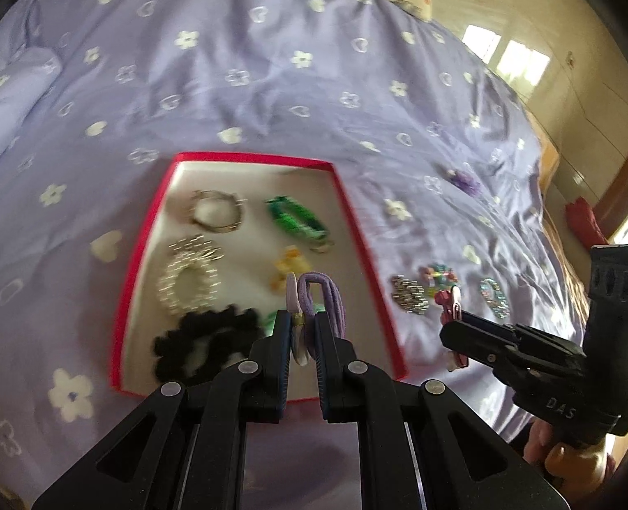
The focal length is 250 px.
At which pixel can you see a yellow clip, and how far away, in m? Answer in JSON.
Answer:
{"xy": [290, 266], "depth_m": 0.212}

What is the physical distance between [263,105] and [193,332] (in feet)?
1.339

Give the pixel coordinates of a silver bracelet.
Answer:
[216,214]

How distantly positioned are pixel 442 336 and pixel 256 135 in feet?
1.240

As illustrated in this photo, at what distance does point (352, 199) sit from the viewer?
33.6cm

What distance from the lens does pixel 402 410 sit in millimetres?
65

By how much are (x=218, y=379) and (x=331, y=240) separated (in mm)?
215

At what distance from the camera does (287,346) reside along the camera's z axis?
92mm

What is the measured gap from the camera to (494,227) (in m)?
0.431

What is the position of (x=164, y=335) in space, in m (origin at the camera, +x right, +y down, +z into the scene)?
(-0.114, 0.062, 0.163)

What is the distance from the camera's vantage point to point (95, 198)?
208 mm

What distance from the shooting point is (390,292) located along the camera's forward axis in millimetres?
255

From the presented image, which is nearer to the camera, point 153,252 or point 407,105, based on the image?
point 153,252

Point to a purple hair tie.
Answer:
(329, 301)

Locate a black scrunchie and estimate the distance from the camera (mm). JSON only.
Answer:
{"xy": [202, 344], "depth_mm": 156}

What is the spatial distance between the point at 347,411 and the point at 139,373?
156 mm

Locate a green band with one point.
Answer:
(298, 222)

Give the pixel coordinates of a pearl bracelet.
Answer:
(188, 280)

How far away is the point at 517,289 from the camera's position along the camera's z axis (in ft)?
1.085

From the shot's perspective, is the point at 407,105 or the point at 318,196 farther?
the point at 407,105

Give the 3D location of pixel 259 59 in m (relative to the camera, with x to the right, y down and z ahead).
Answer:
(-0.101, -0.382, 0.380)

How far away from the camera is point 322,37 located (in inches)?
15.40
